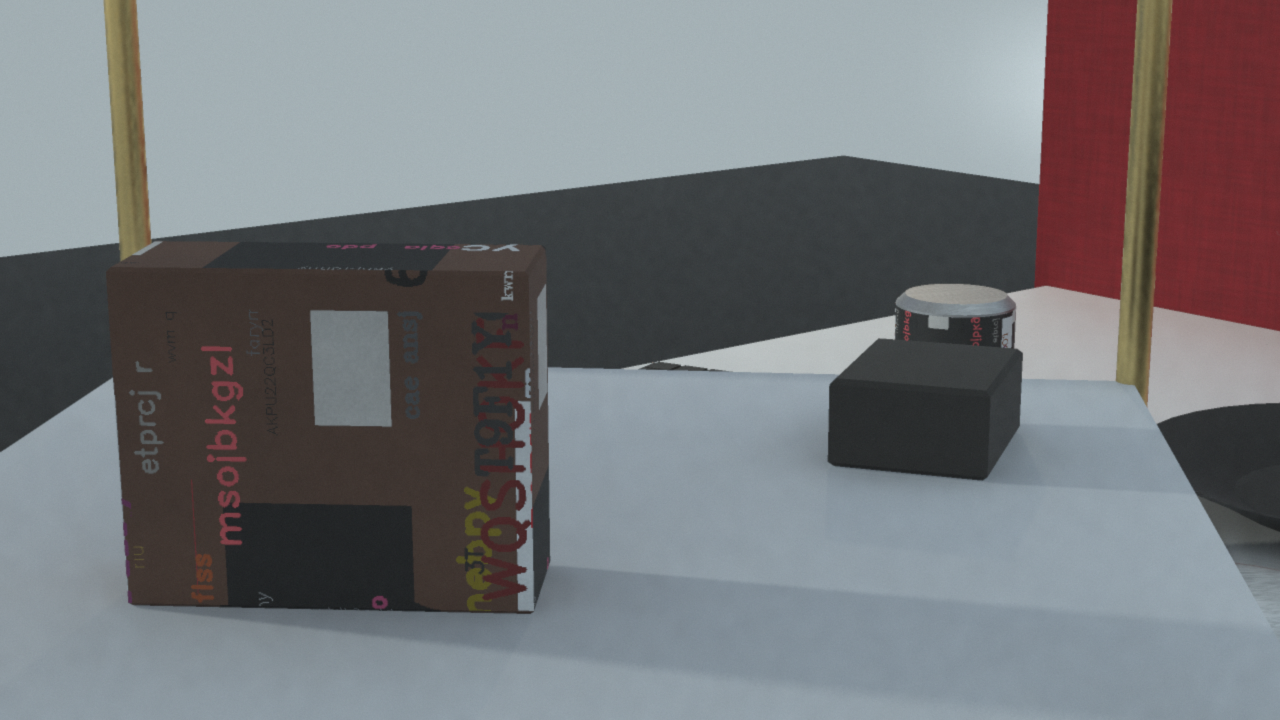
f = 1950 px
Straight-line distance, the block at [925, 408] to the box at [333, 425]: 160 millimeters.
Straight-line distance, the point at [885, 306] to the point at [1219, 420]: 3616 millimeters.
Straight-line distance, the point at [1205, 468] to the point at [889, 356]: 586 millimeters.
Straight-line distance, the point at [421, 533] to the point at [1210, 446]: 766 millimeters.
